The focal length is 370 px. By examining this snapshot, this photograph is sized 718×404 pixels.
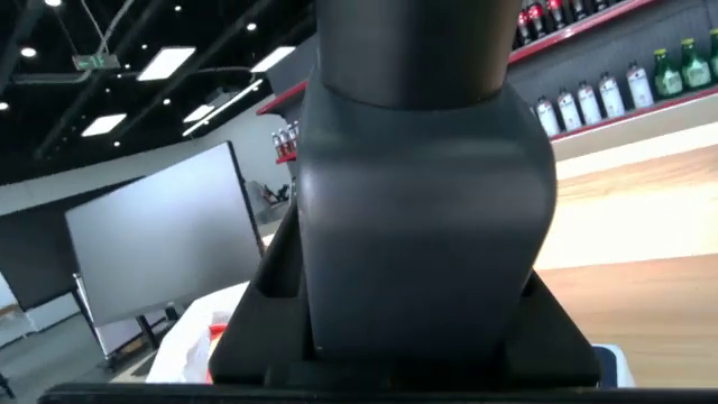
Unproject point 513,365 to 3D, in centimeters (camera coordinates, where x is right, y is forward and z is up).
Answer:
(2.9, 6.9, -3.1)

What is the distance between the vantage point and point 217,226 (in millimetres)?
733

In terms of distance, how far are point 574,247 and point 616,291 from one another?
76 millimetres

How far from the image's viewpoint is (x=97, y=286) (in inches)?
32.38

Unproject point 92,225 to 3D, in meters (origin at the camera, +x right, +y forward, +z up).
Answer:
(-0.597, 0.819, -0.053)

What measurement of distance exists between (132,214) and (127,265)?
112 millimetres

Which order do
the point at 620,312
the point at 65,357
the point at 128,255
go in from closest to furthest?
the point at 620,312 < the point at 128,255 < the point at 65,357

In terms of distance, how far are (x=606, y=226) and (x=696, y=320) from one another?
0.147 meters

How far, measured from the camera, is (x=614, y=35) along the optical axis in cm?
173.7

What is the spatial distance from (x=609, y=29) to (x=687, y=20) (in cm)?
27.6

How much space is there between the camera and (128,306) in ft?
2.613

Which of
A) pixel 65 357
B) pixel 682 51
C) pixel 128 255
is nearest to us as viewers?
pixel 128 255

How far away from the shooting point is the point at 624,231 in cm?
48.5

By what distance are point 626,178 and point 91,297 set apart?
3.469 ft

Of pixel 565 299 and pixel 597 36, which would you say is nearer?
pixel 565 299

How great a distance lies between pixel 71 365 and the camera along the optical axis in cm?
351.9

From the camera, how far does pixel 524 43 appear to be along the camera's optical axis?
1.863 meters

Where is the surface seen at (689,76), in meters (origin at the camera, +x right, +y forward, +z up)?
(1.361, 1.511, 0.514)

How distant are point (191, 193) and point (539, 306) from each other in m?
0.760

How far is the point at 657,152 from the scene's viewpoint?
1.129 ft

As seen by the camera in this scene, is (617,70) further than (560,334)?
Yes

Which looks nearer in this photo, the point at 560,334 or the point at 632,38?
the point at 560,334

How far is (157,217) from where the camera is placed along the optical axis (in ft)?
2.514
